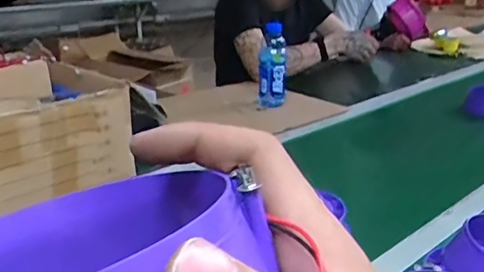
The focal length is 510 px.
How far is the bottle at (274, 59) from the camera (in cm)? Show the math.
Edge pixels: (273, 21), (271, 108)
Actual span ≈ 22.0 cm
Span in pixels = sqrt((273 - 271)^2 + (108 - 21)^2) = 87 px
Depth = focal length * actual span / span in pixels = 510 * 22.0 / 87 = 129.0 cm
